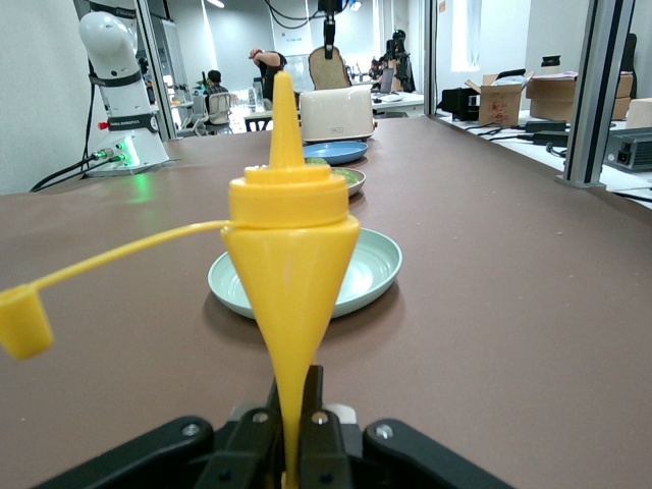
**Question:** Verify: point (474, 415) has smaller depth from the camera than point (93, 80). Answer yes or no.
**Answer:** Yes

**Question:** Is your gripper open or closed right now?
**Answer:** Closed on something

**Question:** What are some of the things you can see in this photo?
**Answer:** Yellow squeeze bottle, plates, white toaster, robot arm, cardboard boxes

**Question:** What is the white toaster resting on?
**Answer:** The brown table

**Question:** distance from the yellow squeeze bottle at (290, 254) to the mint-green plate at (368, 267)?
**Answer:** 31.7 centimeters

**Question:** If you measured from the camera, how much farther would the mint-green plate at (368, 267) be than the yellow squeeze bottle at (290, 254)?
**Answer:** 31.1 centimeters

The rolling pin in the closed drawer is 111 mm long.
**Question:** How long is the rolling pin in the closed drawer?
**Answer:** The rolling pin is 111 mm long.

